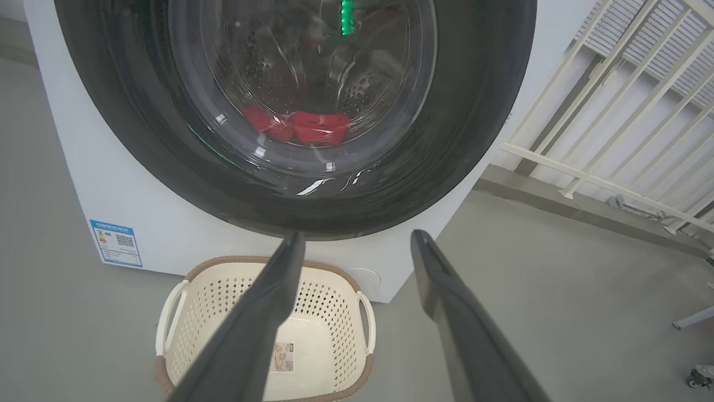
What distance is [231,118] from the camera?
0.409 m

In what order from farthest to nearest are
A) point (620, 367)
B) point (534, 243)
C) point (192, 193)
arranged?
point (534, 243), point (620, 367), point (192, 193)

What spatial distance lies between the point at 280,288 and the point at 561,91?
185.1 centimetres

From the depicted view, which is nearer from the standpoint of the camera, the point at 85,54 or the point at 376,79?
the point at 85,54

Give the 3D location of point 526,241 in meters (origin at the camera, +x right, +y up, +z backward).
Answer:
(0.780, -0.106, -1.233)

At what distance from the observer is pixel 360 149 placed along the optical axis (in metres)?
0.430

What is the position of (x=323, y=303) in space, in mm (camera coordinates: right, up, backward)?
(-72, -183, -584)

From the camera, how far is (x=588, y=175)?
1.570 meters

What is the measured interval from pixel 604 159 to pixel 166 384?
2137mm

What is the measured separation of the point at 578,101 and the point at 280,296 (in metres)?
1.839

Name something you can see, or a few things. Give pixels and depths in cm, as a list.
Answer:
- white railing [613,112]: 136.2 cm

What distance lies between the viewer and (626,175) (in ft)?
5.300

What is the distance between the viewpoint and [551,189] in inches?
67.24

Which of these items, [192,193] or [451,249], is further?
[451,249]

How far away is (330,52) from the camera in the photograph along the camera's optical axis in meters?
0.383

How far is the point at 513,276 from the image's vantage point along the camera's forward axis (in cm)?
99.5

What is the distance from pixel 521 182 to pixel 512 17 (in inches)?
63.93

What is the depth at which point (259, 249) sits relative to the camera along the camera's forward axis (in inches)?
20.44
